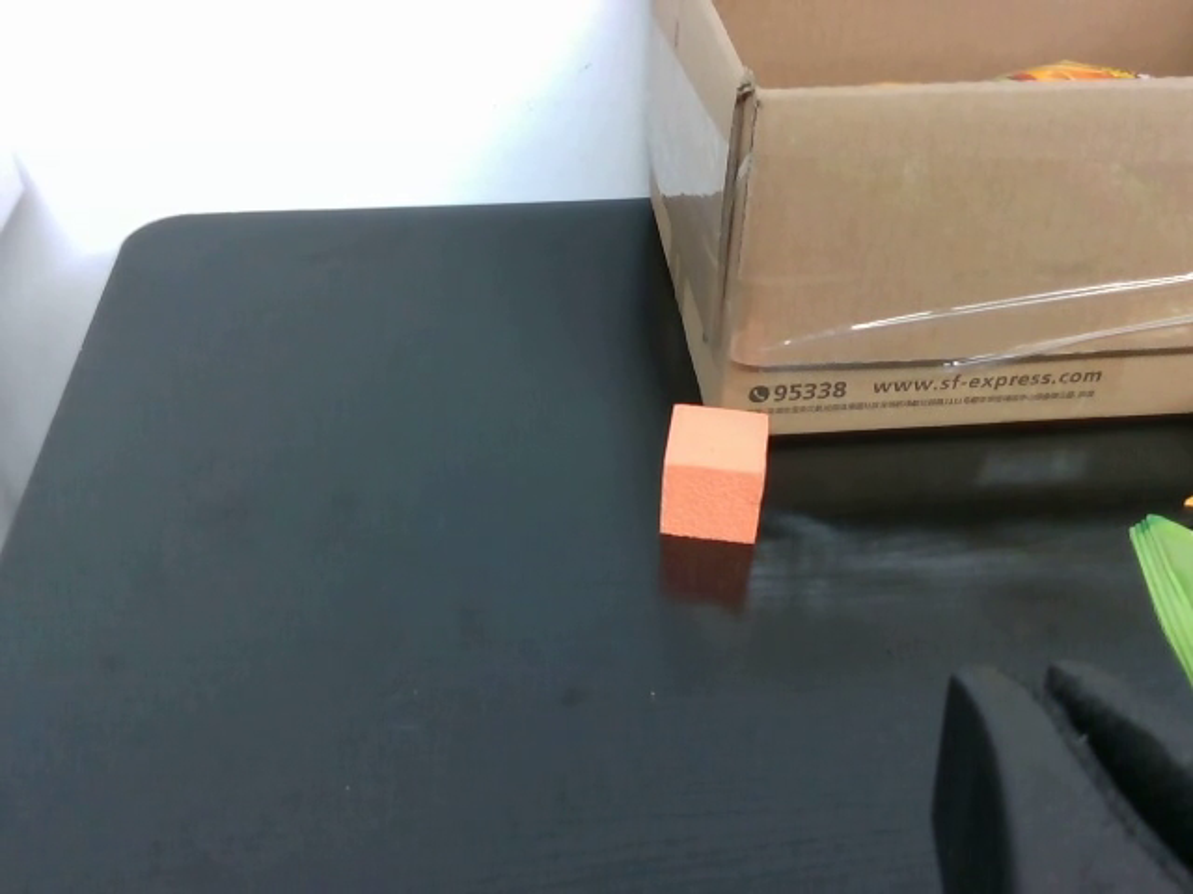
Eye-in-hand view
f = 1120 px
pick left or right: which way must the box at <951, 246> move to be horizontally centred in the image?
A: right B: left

B: left

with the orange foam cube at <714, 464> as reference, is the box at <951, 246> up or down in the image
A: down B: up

B: up

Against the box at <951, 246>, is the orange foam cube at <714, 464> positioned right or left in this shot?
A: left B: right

A: left

